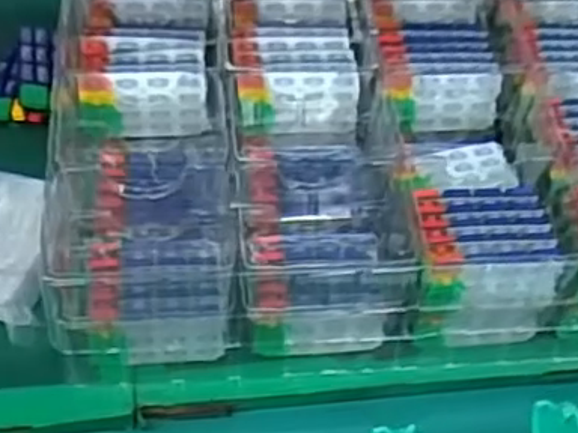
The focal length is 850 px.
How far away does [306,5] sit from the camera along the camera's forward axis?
1.679 ft

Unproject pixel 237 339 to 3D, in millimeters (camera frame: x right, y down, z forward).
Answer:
(-26, 62, 429)

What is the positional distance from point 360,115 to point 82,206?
15.7 cm

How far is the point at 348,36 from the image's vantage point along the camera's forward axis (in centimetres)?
49.6

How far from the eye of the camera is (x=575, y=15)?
1.708 feet

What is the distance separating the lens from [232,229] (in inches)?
17.36

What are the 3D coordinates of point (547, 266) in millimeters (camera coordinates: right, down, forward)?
(124, 24, 404)

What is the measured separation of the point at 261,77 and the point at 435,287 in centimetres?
15.2

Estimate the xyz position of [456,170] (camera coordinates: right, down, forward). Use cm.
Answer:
(9.2, -2.4, 46.6)

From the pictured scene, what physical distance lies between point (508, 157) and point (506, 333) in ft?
0.334

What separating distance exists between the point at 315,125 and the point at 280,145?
0.072 feet

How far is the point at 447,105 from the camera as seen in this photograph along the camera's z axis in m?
0.488

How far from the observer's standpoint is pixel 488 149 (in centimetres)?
48.0

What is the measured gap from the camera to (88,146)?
1.504ft

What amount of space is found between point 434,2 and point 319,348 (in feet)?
0.739

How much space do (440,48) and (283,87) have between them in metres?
0.096

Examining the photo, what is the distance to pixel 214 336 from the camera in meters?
0.423

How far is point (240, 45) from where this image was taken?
486 millimetres
